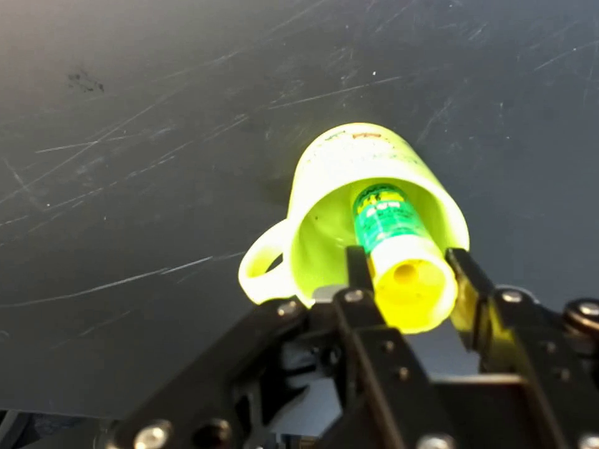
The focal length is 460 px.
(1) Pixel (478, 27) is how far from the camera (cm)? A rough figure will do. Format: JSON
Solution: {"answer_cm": 25}
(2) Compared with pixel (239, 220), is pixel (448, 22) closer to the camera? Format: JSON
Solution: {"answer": true}
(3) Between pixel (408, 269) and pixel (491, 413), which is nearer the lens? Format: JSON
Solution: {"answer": "pixel (491, 413)"}
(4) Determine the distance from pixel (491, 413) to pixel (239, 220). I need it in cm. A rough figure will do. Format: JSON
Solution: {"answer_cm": 24}
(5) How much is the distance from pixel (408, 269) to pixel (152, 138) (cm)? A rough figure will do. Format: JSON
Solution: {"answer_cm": 19}
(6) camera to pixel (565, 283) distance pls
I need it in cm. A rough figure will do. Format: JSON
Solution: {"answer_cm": 32}
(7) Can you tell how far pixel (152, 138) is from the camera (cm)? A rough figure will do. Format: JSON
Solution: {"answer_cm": 29}
